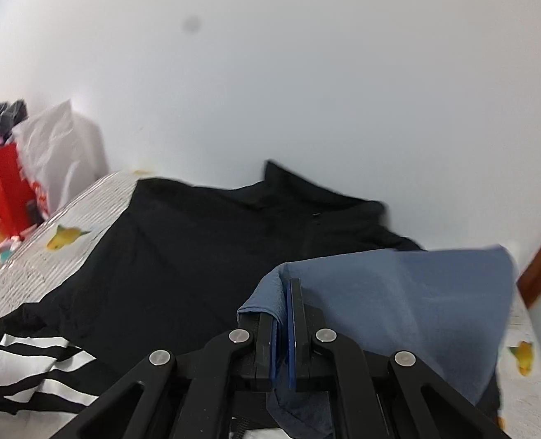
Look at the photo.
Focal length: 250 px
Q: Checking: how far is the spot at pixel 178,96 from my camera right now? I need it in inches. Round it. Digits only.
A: 15
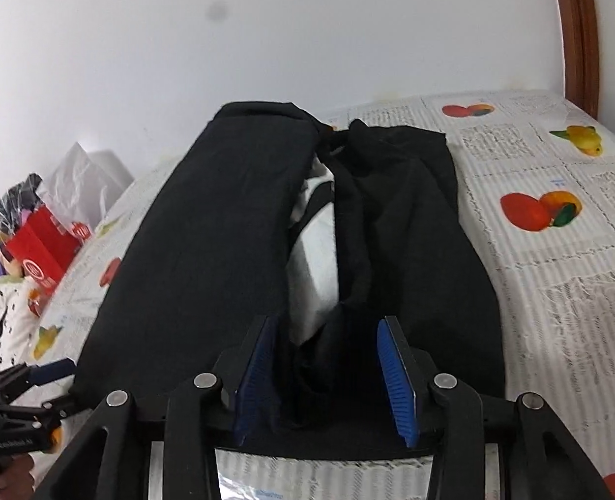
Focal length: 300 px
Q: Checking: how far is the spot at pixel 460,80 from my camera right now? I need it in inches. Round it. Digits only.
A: 16
